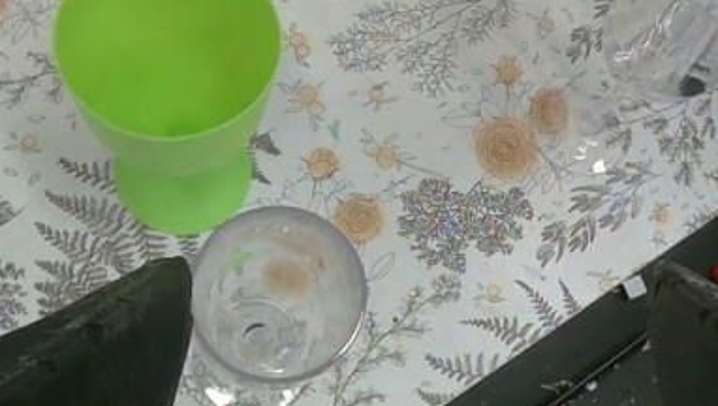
What depth does the camera see pixel 604,156 at? Use cm. 51.5 cm.
So how far away from us is pixel 70,269 in this picture? Use cm. 44.2 cm.
What's the depth of pixel 544,138 in this frame? Use cm. 51.1 cm.
Roughly how much farther back than pixel 688,305 is pixel 611,104? Use cm. 40.5 cm.
how far away is pixel 611,104 from pixel 688,305
Use cm. 43.0 cm.
is pixel 158,352 more distant from the lens than pixel 121,10 No.
Next, the distance between pixel 70,269 and pixel 121,10. Use cm. 16.3 cm.
Calculate the distance from pixel 544,138 to pixel 158,352. Use cm. 41.2 cm.
